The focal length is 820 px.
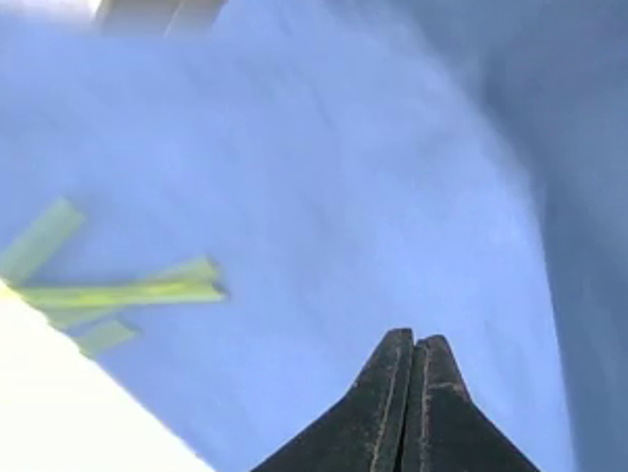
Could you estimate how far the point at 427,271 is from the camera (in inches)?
15.64

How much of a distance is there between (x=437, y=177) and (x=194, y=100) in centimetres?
12.5

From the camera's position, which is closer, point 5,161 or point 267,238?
point 267,238

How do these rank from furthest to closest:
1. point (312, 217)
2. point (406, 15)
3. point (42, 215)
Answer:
point (42, 215), point (312, 217), point (406, 15)

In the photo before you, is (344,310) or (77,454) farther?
(77,454)

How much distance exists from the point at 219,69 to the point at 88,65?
0.219 ft

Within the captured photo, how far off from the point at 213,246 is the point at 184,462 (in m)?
0.118

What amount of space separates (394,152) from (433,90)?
3.5 cm

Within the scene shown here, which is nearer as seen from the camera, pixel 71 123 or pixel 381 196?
pixel 381 196

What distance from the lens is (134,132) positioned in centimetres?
42.4

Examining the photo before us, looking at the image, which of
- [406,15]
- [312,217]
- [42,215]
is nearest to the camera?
[406,15]

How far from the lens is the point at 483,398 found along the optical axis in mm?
400

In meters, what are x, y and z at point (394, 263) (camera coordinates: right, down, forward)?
(0.040, 0.013, 0.401)

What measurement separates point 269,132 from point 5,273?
0.161 meters

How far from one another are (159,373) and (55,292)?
0.068 m

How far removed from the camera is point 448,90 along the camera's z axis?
382 mm

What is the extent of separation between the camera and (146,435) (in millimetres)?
448

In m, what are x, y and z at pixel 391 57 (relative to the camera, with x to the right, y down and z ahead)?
(0.037, -0.085, 0.387)

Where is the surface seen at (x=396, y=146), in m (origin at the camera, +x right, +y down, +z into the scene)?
(0.040, -0.043, 0.392)

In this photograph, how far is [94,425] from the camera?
0.454m

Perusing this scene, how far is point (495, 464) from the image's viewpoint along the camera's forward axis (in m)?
0.084

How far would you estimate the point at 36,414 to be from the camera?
0.461m

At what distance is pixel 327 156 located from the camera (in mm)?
401
